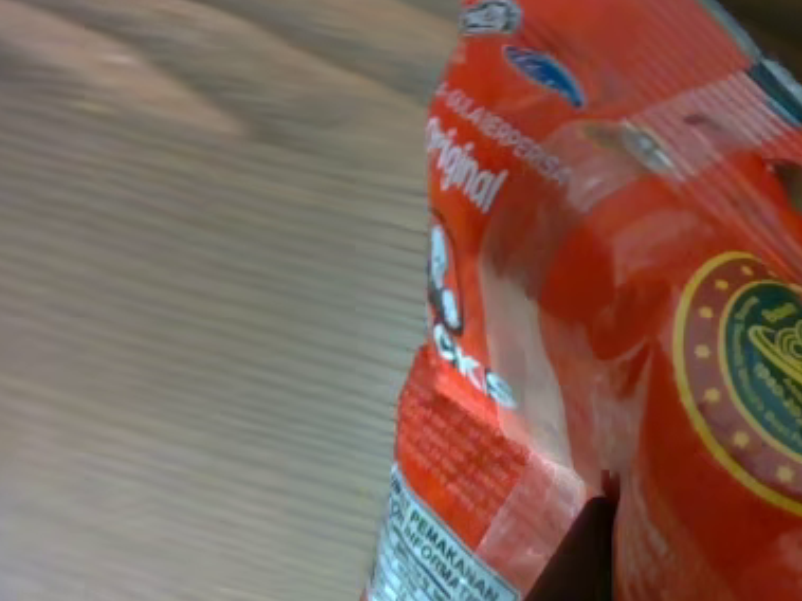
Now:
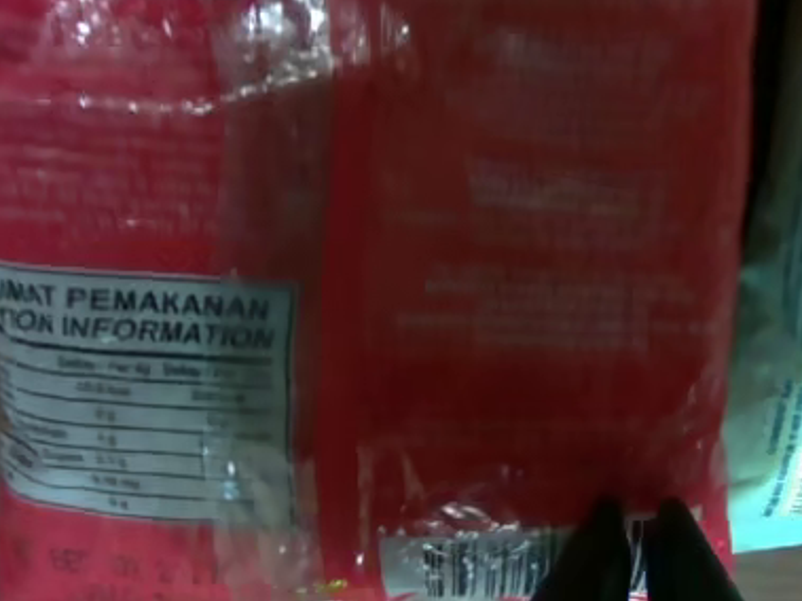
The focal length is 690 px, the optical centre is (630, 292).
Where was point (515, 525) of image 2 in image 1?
out of view
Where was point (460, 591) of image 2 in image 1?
out of view
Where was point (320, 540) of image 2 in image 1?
out of view
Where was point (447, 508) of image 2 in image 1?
out of view
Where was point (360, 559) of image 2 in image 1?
out of view
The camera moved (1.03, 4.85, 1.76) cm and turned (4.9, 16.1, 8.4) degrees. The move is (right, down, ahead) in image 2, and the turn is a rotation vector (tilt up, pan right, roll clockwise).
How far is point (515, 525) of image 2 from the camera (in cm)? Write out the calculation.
Match in image 1: out of view, so can't triangulate
Estimated depth ≈ 9.1 cm
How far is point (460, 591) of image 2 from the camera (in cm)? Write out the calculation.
Match in image 1: out of view, so can't triangulate
Estimated depth ≈ 9.2 cm
